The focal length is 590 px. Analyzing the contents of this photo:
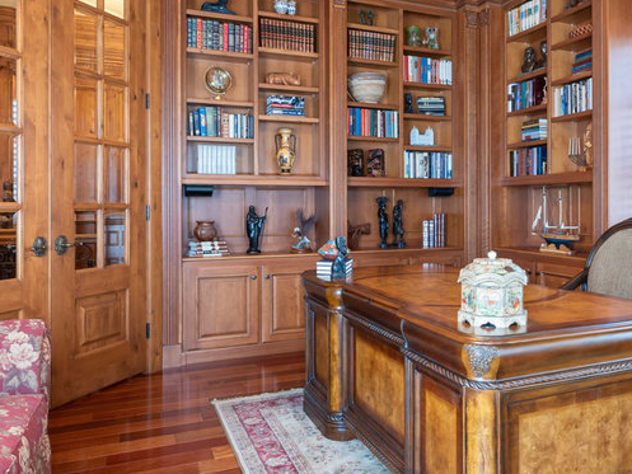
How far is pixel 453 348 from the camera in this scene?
1.70 meters

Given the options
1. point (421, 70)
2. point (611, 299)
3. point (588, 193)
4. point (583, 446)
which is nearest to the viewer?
point (583, 446)

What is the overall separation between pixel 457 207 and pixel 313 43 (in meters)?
1.95

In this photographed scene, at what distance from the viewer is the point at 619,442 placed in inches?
71.6

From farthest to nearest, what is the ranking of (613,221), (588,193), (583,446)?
(588,193) > (613,221) > (583,446)

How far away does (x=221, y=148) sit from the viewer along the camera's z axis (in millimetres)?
4778

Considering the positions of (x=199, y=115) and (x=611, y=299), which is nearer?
(x=611, y=299)

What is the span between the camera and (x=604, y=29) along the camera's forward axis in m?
3.62

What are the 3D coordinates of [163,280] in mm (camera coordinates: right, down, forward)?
(-1059, 294, 4412)

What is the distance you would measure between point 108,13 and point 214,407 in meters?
2.55

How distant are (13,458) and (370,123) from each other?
3716 mm

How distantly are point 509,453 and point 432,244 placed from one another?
3.63m

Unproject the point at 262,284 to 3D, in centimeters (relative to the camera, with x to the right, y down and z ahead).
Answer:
(-38, 34, 459)

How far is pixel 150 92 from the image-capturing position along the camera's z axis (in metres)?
4.26

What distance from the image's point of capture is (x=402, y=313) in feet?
6.68

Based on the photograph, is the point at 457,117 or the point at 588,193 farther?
the point at 457,117

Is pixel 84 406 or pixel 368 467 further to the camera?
pixel 84 406

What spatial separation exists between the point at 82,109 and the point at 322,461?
8.19ft

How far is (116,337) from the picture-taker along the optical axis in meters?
4.09

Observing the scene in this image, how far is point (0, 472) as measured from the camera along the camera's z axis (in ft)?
5.99

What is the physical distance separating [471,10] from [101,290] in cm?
379

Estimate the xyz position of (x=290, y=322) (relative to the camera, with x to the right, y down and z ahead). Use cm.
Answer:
(-17, 65, 470)

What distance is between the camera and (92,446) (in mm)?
3058
